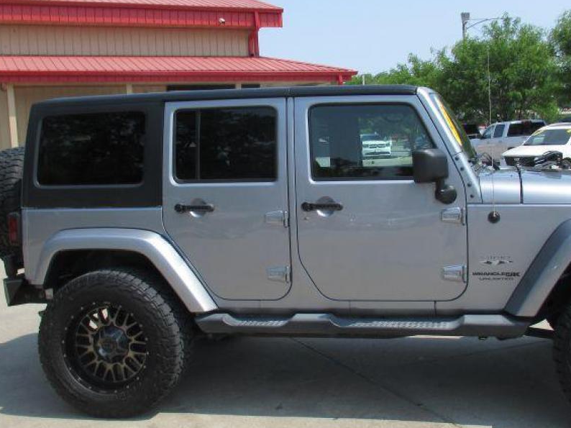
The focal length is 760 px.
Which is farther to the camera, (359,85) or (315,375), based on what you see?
(315,375)

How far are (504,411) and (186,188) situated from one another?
2.28m

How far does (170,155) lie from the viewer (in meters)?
4.57

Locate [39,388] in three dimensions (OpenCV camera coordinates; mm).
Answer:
(-1639, 1164, 5285)

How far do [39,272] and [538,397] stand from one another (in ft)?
10.3

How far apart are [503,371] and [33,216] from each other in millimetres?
3240

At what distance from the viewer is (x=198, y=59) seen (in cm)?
2014

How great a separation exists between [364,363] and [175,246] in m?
1.77

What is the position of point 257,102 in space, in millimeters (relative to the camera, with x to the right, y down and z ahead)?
(-165, -655, 4494)

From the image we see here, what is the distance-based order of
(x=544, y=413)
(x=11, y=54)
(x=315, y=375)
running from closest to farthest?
(x=544, y=413) → (x=315, y=375) → (x=11, y=54)

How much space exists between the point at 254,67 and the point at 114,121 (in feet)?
49.5

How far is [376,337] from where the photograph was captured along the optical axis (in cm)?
421

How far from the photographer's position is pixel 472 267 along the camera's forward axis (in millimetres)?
4156

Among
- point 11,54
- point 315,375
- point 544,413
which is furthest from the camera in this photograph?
point 11,54

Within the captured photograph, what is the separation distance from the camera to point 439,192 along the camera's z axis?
410 centimetres

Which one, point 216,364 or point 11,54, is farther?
point 11,54

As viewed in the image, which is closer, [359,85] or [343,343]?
[359,85]

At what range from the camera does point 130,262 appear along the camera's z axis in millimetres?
4796

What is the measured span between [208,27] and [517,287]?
1760 centimetres

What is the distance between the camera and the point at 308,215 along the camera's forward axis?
4.32 meters

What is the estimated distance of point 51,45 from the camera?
19088 millimetres

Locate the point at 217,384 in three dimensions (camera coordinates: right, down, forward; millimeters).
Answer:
(-451, 1142, 5203)

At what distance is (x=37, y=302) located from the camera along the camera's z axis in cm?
483
